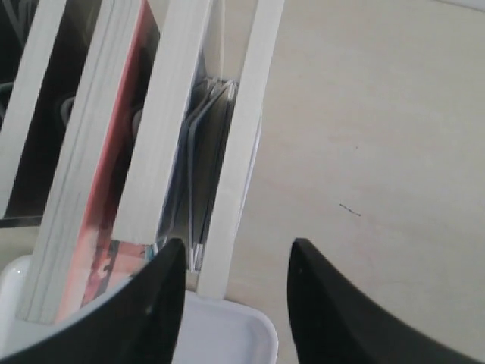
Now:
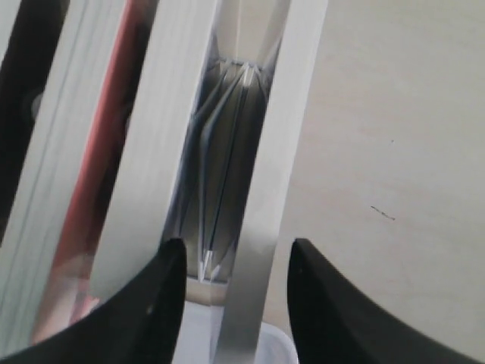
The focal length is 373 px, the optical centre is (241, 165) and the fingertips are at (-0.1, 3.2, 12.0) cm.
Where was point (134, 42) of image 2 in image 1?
[138, 62]
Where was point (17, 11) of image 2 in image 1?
[56, 35]
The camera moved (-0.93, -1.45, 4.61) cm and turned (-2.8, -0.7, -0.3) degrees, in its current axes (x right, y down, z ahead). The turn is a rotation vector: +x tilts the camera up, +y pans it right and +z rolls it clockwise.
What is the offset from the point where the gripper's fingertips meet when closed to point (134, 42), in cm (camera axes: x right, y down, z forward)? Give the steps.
Same point in image 1: (138, 62)
Lens distortion: small
Corrected for the turn = (138, 62) rotated by (2.8, 0.7, 0.3) degrees = (142, 42)
Disparity in x = 142 - 134 = 8 px, too small to triangulate
Depth ≈ 12.7 cm
Right of the camera = (x - centre x) · depth / focal length = (134 - 241) · 12.7 / 373 = -3.6 cm
Down from the camera = (y - centre y) · depth / focal length = (42 - 165) · 12.7 / 373 = -4.2 cm
From the fingertips = (right, down, depth) - fingertips = (-3.6, -4.2, 12.7) - (-0.1, 3.2, 12.0) = (-3.5, -7.4, 0.7) cm
Between the fingers? no
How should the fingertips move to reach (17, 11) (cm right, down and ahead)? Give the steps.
Same point in image 1: (56, 35)
Lens distortion: small
Corrected for the turn = (56, 35) rotated by (2.8, 0.7, 0.3) degrees = (59, 14)
Disparity in x = 59 - 17 = 42 px
Pixels from centre = 59 - 241 = -182 px
Depth = (focal length · move right - pixels from centre · move ahead) / disparity = (373 · (-0.93) - (-182) · 4.61) / 42 = (-346.89 - (-839.02)) / 42 = 492.13 / 42 = 11.7 cm
Right of the camera = (x - centre x) · depth / focal length = (17 - 241) · 11.7 / 373 = -7.0 cm
Down from the camera = (y - centre y) · depth / focal length = (11 - 165) · 11.7 / 373 = -4.8 cm
From the fingertips = (right, down, depth) - fingertips = (-7.0, -4.8, 11.7) - (-0.1, 3.2, 12.0) = (-6.9, -8.0, -0.3) cm
Between the fingers? no
